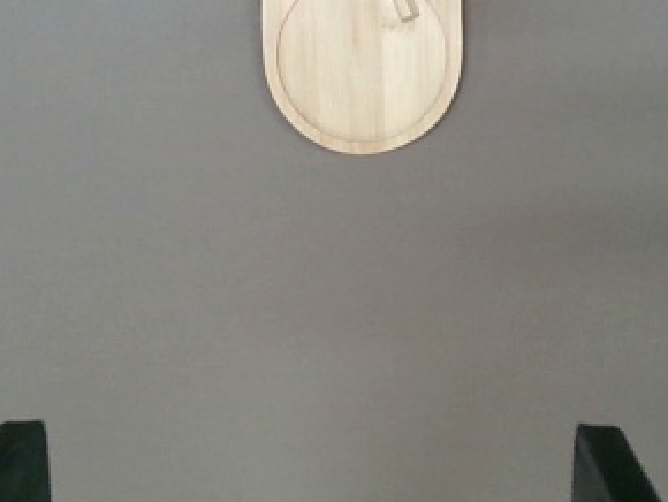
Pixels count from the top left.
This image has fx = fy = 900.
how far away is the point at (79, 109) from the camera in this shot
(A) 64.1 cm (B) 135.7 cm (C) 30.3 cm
(A)
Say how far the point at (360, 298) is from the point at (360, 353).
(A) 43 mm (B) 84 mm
(A)
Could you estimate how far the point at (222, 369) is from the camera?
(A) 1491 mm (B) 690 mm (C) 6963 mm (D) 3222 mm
(B)
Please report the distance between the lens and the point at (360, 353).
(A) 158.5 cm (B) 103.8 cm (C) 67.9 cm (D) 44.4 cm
(C)
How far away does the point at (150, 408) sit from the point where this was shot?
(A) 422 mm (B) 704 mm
(B)
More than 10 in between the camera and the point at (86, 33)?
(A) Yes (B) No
(A)
